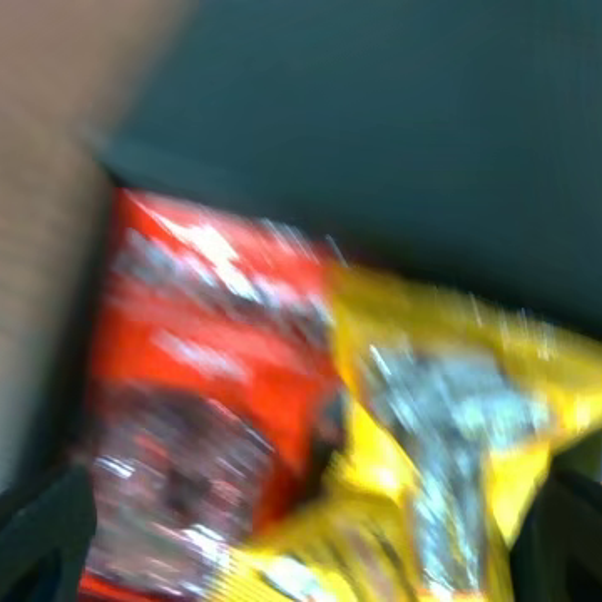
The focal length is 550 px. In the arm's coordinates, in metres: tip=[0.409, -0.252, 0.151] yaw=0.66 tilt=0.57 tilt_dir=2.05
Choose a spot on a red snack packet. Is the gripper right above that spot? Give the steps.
Red snack packet: at (214, 378)
Where the gripper would land: (274, 421)
Offset right in the image ≈ -0.023 m
Offset up in the image ≈ 0.015 m
Image right, in the arm's axes = (cos(yaw), sin(yaw)) = (cos(0.66), sin(0.66)) = (0.790, 0.613)
Image up, in the arm's axes = (-sin(yaw), cos(yaw)) = (-0.613, 0.790)
Move = offset right · image right + offset up · image up = -0.023 · (0.790, 0.613) + 0.015 · (-0.613, 0.790) = (-0.027, -0.002) m
New position = tip + move = (0.409, -0.252) + (-0.027, -0.002) = (0.382, -0.254) m
Length of the move = √((-0.027)² + (-0.002)²) = 0.027 m
Lined up (within 0.02 m)? 0.027 ≥ 0.02, so no
